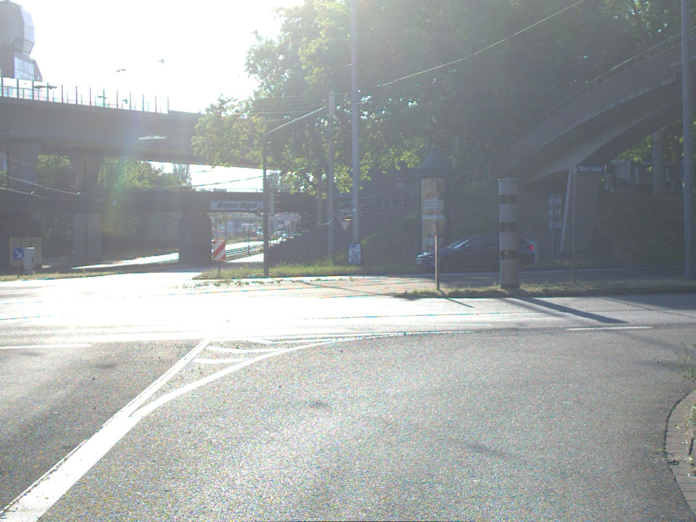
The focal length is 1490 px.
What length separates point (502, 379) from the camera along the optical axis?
1539 cm

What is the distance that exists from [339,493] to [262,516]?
2.77 ft

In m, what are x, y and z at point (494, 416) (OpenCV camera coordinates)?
(1.20, 1.27, 12.23)

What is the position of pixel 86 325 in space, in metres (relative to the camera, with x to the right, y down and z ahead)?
(-4.11, 1.01, 23.48)

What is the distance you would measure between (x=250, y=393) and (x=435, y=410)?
2031mm

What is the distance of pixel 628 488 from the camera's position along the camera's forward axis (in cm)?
898

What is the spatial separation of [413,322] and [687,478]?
1471cm

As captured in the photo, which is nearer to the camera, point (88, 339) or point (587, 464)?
point (587, 464)

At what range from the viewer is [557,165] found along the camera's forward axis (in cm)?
7631

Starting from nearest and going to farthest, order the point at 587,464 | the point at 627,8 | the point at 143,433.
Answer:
1. the point at 587,464
2. the point at 143,433
3. the point at 627,8

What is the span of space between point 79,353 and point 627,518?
1146 cm

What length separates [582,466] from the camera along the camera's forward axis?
32.1 feet

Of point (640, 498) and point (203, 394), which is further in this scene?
point (203, 394)

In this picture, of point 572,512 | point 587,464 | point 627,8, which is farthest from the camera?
point 627,8

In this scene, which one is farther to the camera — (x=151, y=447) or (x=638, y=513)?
(x=151, y=447)

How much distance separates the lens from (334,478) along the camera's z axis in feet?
30.1

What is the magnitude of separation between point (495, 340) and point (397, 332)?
86.1 inches

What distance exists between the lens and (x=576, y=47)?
73.3 meters

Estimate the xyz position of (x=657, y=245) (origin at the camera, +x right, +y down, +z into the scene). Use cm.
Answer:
(1502, -77, 7216)

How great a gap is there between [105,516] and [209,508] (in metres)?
0.58

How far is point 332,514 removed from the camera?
806cm

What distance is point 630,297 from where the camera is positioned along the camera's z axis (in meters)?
31.1

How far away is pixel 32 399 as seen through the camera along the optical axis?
13.4m
